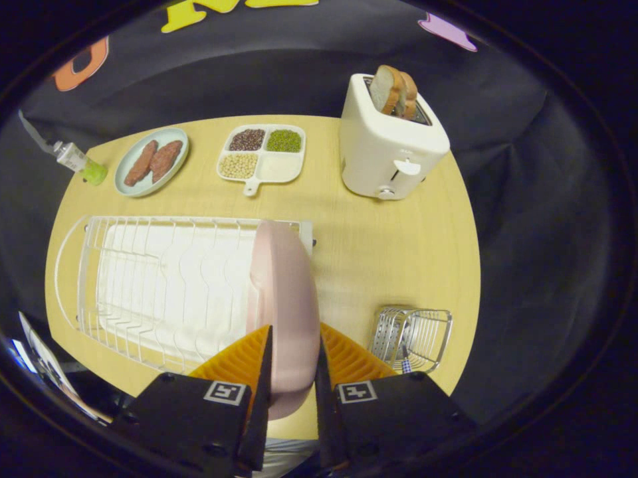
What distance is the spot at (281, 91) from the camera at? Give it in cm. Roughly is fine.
Roughly 41 cm.
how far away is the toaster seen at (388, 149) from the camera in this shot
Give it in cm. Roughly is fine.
Roughly 25 cm.
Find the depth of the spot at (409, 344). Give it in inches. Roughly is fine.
Roughly 12 in.
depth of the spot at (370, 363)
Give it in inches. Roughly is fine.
Roughly 4 in.
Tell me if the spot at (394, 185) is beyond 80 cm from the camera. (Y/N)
N.
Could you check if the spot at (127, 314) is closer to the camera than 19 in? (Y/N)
Y.
